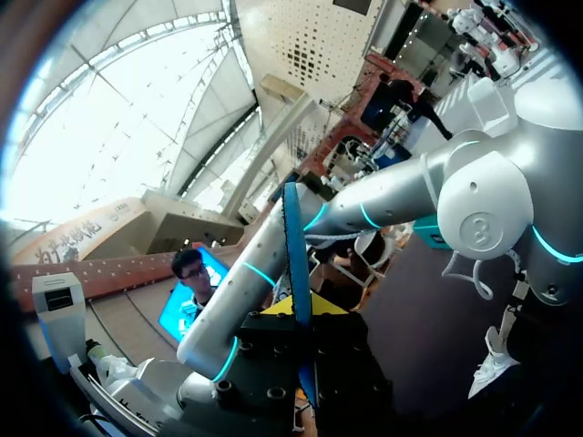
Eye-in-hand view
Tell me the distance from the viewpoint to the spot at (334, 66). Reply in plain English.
The spot at (334, 66) appears at a camera distance of 5.1 meters.
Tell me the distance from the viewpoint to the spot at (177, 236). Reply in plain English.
The spot at (177, 236) appears at a camera distance of 5.6 meters.
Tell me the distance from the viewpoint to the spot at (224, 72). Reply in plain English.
The spot at (224, 72) appears at a camera distance of 4.8 meters.
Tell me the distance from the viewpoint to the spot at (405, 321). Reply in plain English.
The spot at (405, 321) appears at a camera distance of 0.6 meters.
